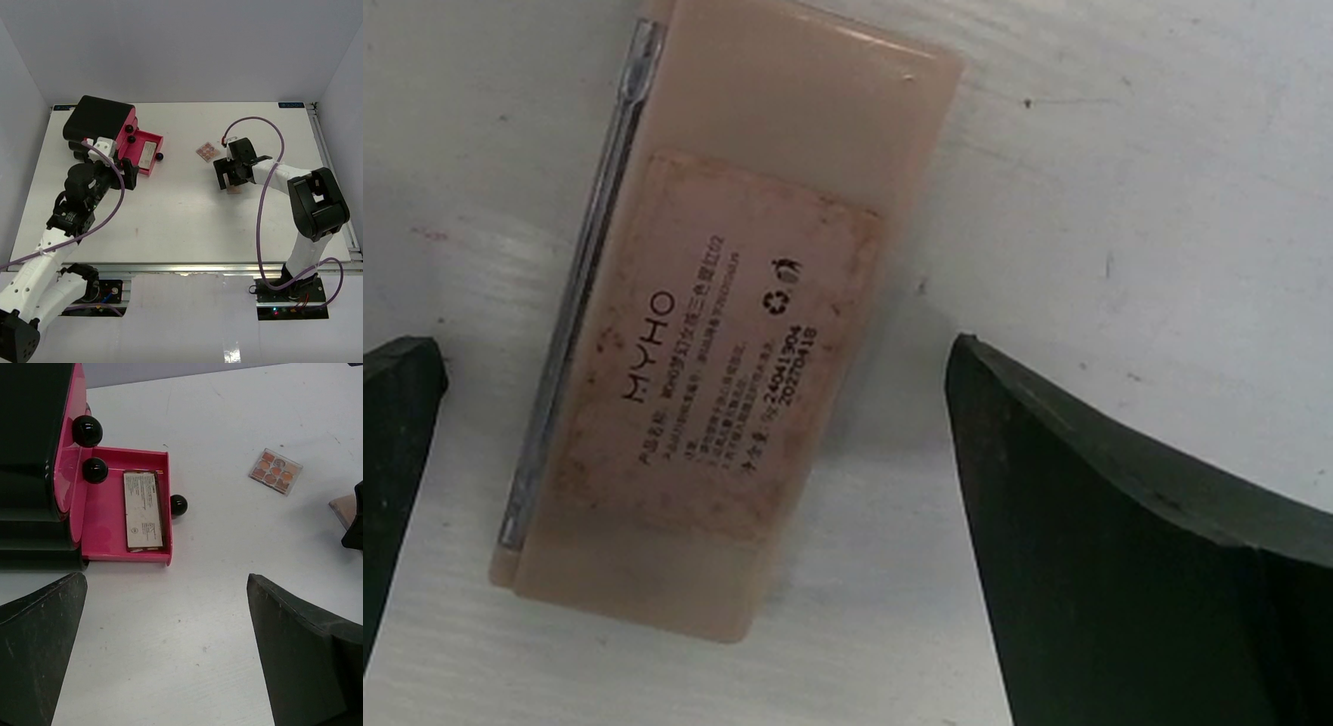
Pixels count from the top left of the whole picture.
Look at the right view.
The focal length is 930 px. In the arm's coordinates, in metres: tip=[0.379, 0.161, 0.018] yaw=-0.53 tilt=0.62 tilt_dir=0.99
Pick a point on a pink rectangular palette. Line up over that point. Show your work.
Pink rectangular palette: pixel (718, 307)
Spot straight below the gripper: (690, 363)
Gap right in the picture ≈ 0.004 m
Gap up in the picture ≈ 0.013 m
Picture right, in the arm's axes = (cos(yaw), sin(yaw)) = (cos(-0.53), sin(-0.53)) = (0.863, -0.506)
Picture up, in the arm's axes = (-sin(yaw), cos(yaw)) = (0.506, 0.863)
Move = gap right * picture right + gap up * picture up = 0.004 * (0.863, -0.506) + 0.013 * (0.506, 0.863) = (0.010, 0.009) m
Goal = tip + move = (0.379, 0.161) + (0.010, 0.009) = (0.389, 0.170) m
Distance to move = sqrt(0.010^2 + 0.009^2) = 0.013 m
Lined up before the move (within 0.02 m)? 0.013 < 0.02, so yes
